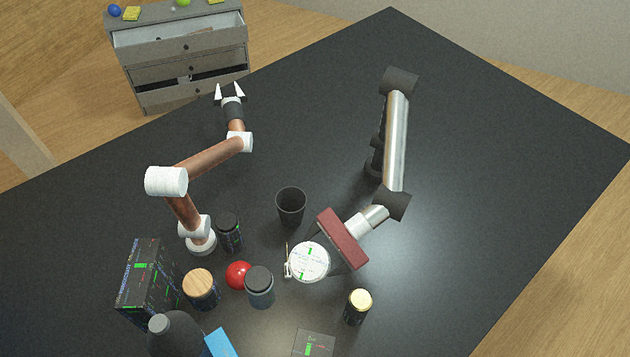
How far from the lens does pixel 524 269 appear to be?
1.02 m

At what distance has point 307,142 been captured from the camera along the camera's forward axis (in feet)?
4.13

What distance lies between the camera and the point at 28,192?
1.10m

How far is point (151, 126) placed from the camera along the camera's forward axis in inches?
50.22

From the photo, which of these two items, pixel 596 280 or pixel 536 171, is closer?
pixel 536 171

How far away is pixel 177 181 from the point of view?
71.8cm

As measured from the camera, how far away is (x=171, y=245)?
3.339 ft

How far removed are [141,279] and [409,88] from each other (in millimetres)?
696

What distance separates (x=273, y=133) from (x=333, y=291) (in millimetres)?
580

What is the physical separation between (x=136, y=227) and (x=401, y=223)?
0.76 meters

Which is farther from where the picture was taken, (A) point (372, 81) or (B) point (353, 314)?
(A) point (372, 81)

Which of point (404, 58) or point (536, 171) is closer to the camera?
point (536, 171)

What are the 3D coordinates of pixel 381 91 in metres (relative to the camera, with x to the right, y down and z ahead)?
(0.156, -0.203, 0.869)

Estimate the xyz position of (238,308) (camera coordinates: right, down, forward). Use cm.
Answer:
(-19.0, 32.4, 92.6)

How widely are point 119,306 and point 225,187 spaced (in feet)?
1.61

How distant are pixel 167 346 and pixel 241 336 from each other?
0.29m

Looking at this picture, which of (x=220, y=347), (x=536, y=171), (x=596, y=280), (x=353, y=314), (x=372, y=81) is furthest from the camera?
(x=596, y=280)

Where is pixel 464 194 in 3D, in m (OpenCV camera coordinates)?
(0.468, 0.050, 1.159)

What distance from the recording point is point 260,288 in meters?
0.82

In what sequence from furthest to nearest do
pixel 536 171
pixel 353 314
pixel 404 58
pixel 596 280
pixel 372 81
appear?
pixel 596 280 > pixel 404 58 > pixel 372 81 > pixel 536 171 > pixel 353 314

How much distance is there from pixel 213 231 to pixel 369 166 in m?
0.51

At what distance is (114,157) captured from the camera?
118.9 cm

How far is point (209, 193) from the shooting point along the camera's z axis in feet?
3.69
